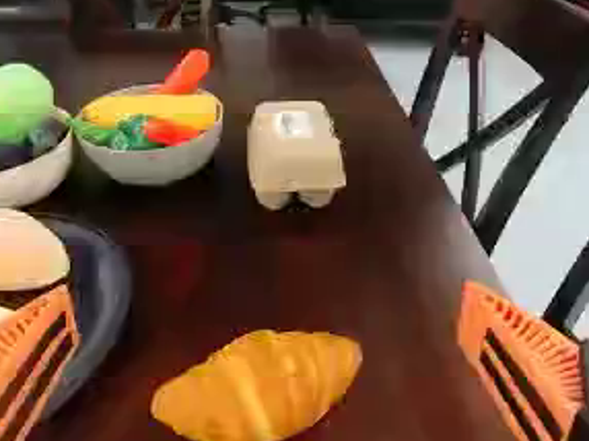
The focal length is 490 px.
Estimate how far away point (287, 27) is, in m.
1.029
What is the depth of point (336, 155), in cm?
48.4
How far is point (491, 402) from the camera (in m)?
0.329
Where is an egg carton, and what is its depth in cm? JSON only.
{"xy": [293, 155], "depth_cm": 47.6}
